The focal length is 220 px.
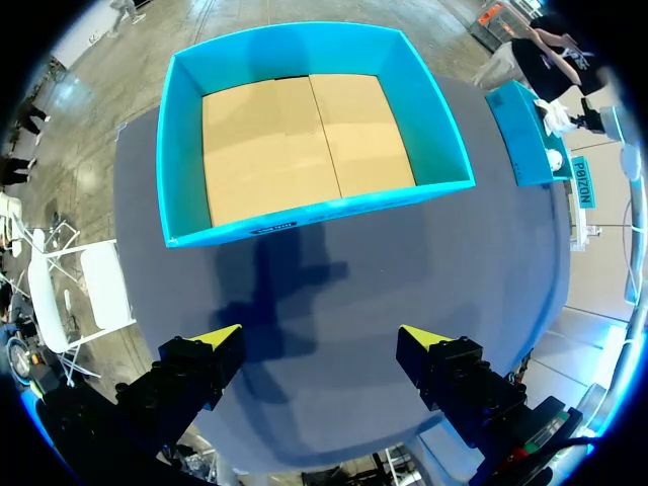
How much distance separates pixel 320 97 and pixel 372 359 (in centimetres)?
49.7

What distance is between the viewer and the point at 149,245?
0.960 ft

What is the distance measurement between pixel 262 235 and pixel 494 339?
649mm

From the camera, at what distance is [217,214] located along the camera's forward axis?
0.309 m

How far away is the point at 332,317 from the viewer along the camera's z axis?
344 millimetres

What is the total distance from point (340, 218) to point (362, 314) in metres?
0.167

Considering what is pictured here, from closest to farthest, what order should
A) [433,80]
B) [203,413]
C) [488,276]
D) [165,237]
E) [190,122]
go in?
[165,237] → [433,80] → [190,122] → [203,413] → [488,276]

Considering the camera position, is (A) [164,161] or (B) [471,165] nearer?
(A) [164,161]

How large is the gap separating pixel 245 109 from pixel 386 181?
0.922ft

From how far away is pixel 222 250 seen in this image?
31.5 centimetres

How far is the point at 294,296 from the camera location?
0.334 meters

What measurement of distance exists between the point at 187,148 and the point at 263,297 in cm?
25.7

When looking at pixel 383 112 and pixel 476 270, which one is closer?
pixel 383 112

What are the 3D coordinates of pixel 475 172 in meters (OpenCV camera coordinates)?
(0.355, -0.175, 0.381)

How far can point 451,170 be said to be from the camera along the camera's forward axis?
251 mm

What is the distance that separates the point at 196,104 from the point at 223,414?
2.016 ft

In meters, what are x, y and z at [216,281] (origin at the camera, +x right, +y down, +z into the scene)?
(-0.172, 0.055, 0.315)

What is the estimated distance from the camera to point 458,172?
9.37 inches

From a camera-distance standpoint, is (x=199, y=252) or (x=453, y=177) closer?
(x=453, y=177)

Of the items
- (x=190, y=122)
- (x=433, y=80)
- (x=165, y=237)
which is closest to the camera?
(x=165, y=237)

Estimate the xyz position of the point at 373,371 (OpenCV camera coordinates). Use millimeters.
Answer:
(99, 240, 360)

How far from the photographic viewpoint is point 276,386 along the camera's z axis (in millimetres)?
336

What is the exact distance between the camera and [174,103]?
18.2 cm
